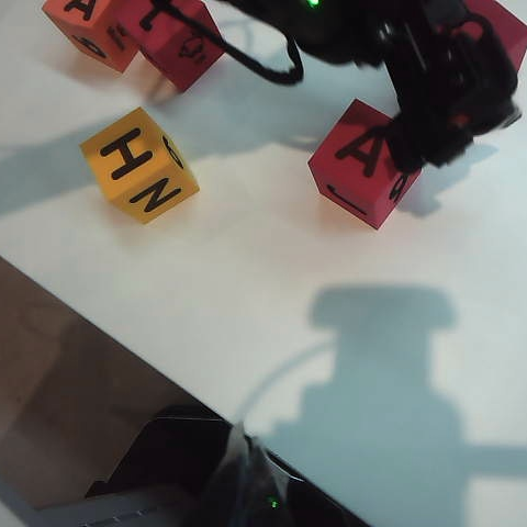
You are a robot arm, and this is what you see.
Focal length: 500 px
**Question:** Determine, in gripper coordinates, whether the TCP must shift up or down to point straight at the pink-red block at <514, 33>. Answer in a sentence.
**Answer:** For pointing at the pink-red block at <514, 33>, the required vertical shift in the gripper's frame is up.

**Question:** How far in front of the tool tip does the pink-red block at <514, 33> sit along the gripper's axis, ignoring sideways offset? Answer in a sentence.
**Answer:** Depth-wise, along the approach, the pink-red block at <514, 33> lies in front of the fingers by 26.3 centimetres.

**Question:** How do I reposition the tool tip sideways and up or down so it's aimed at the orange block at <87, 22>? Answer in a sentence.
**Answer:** Centering the claw on the orange block at <87, 22> means moving it 14.9 centimetres left and 4.0 centimetres up.

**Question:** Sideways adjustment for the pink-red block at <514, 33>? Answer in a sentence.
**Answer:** The side offset from the fingertips to the pink-red block at <514, 33> works out to 13.3 centimetres right.

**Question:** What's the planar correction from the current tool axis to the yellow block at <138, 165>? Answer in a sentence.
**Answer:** To line the gripper up with the yellow block at <138, 165> in its own frame, it should move 9.8 centimetres left and 3.5 centimetres down.

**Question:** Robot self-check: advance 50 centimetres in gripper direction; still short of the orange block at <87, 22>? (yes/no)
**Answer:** No.

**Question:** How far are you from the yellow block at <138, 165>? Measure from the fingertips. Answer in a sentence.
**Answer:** The yellow block at <138, 165> lies roughly 26.9 centimetres from the fingertips.

